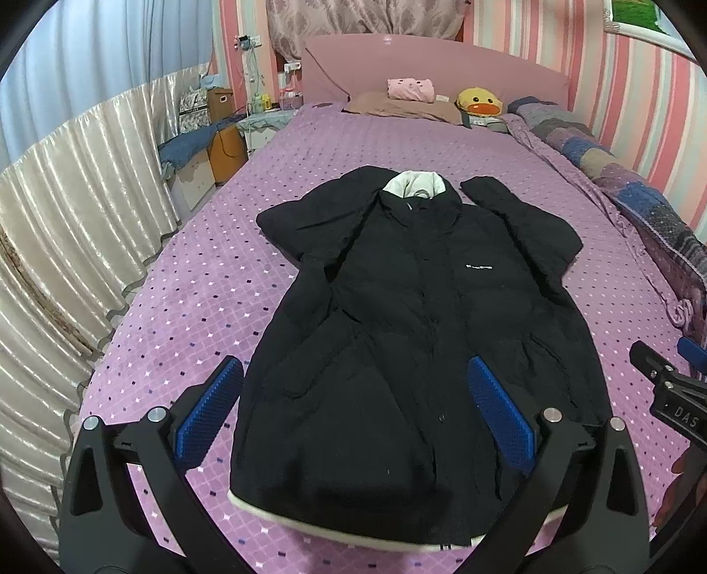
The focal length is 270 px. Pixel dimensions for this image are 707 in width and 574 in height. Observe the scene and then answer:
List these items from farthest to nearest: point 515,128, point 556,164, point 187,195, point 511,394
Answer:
point 187,195 → point 515,128 → point 556,164 → point 511,394

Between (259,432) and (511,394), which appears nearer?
(511,394)

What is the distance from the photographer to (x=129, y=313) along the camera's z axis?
16.59 inches

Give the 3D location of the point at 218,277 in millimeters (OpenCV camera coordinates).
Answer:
(-256, -10, 474)

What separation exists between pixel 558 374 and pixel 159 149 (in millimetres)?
2127

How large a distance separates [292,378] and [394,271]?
24.9 cm

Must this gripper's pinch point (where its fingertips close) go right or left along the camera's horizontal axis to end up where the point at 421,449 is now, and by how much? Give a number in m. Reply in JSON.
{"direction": "right", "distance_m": 0.074}

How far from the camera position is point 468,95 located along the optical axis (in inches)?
52.06

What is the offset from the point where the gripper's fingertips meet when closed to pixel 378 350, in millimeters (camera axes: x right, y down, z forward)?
(32, 53, 217)

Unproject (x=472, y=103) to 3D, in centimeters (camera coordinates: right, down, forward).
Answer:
(73.6, -111.0, 131.7)

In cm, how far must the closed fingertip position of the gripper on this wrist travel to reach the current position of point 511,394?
7.6

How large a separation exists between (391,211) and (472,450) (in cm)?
47.2

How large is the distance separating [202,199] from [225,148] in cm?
38.5

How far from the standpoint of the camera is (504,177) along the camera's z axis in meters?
0.81

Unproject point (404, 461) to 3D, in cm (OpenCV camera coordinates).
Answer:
(5.3, 18.6, 23.8)

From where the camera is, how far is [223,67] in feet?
4.82

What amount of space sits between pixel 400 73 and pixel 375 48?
0.794 ft

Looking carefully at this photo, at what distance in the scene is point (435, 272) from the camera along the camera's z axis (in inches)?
17.97

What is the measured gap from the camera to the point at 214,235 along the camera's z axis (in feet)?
1.86

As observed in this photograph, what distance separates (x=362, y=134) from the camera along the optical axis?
1.06 m

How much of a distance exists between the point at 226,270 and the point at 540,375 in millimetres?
556

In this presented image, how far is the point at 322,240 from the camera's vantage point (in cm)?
45.1

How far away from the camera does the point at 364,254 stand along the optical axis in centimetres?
48.9

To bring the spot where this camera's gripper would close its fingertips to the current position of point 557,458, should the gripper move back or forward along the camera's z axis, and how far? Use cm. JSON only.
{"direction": "back", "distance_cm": 8.5}

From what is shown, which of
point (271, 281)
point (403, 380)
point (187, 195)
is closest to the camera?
point (403, 380)

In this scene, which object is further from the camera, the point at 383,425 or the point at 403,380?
the point at 403,380

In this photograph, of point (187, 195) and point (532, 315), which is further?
point (187, 195)
